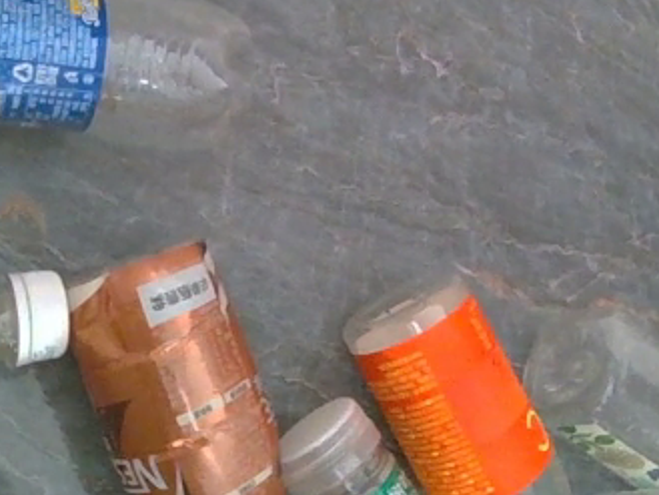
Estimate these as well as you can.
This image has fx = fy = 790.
Input: In the approach direction, what's the distance between the fingertips and the white cap near column 39, row 289? Measure in m. Answer in JSON.
Output: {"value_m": 0.14}
Input: Is the white cap near column 39, row 289 positioned to the left or right of the gripper in this frame? Answer in JSON.
Output: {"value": "left"}
